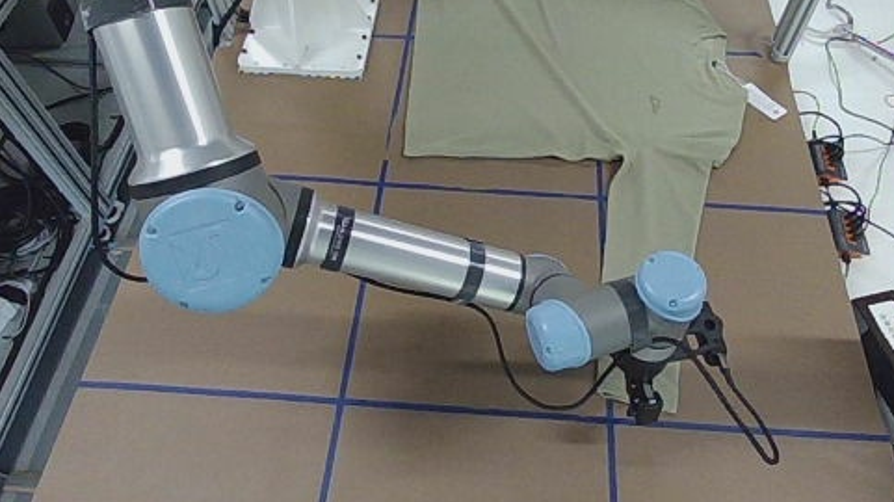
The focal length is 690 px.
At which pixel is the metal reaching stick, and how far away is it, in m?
(876, 52), 1.605 m
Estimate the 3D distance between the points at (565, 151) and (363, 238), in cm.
61.2
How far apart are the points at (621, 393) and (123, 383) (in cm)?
74.8
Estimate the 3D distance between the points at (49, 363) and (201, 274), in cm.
167.5
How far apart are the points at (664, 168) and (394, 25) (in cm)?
66.3
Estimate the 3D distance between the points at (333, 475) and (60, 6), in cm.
228.4
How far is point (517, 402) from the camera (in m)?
1.016
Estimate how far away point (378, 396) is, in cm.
102.8
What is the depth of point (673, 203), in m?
1.226
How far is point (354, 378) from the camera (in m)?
1.042
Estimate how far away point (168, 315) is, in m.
1.102
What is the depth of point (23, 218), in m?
2.013
